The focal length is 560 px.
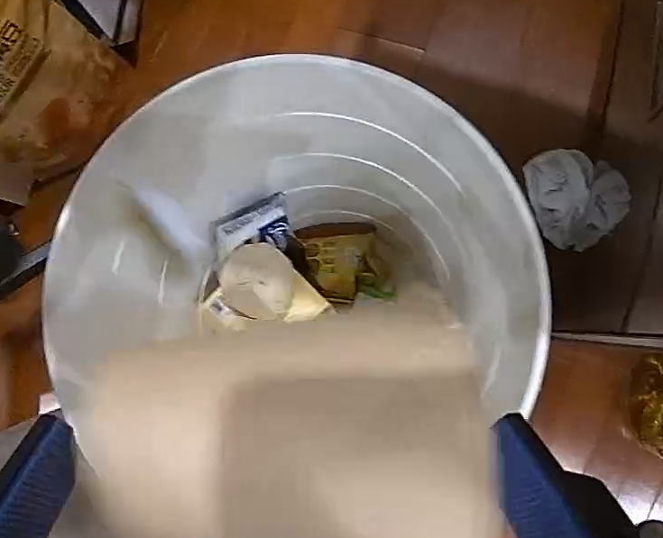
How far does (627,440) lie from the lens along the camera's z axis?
27.68 inches

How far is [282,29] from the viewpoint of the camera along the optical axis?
834 millimetres

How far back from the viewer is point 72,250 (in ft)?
1.008

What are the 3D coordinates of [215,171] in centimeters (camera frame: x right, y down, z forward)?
(-7.9, -6.7, 37.2)

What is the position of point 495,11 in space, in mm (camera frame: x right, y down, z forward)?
(266, -406, 787)

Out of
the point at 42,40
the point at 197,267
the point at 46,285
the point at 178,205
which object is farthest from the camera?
the point at 42,40

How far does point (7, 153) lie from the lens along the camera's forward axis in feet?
2.372

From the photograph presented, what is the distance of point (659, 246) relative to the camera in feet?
1.266

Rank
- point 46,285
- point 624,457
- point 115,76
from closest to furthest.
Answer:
1. point 46,285
2. point 624,457
3. point 115,76

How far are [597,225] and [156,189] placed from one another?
568 mm

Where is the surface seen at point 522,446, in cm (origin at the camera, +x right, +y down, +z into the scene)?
(3.9, 3.5, 10.2)

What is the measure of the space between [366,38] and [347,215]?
44.8 cm

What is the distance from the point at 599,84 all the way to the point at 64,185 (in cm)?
88.8

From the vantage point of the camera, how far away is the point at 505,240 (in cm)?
28.4

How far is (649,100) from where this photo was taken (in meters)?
0.490

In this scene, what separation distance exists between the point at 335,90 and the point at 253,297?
16.6 cm

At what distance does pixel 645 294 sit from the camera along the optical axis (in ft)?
1.285

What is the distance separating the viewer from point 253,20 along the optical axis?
84.2cm

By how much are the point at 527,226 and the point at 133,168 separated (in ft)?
0.748

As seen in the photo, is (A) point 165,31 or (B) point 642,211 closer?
(B) point 642,211

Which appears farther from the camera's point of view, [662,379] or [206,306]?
[662,379]

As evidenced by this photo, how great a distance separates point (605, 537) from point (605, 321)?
0.463 metres

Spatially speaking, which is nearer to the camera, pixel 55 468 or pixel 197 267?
pixel 55 468
